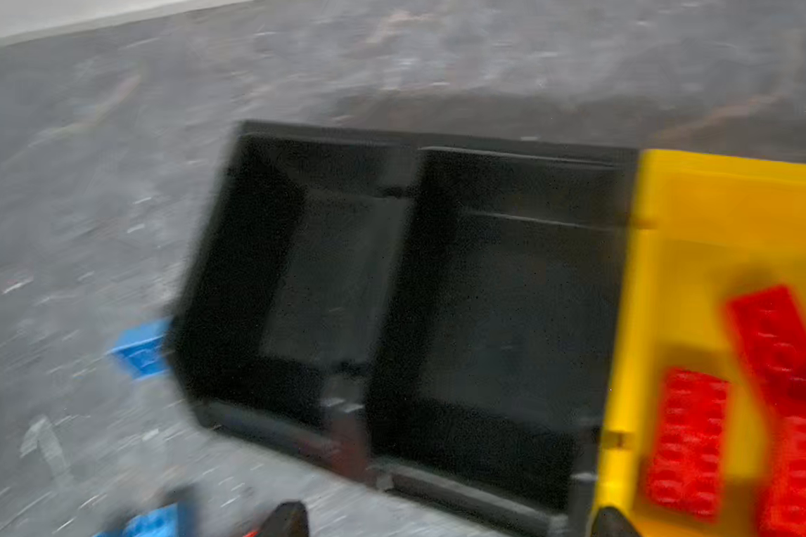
- Looking through the wrist camera, on which side of the gripper would you find the blue brick at pixel <152, 533>: right or left?
A) right
B) left
- B
- Suppose a toy car drives from the blue brick at pixel <152, 533> straight to the photo's right side. Does it have to cross the middle of the photo?
A) no
B) yes
- B
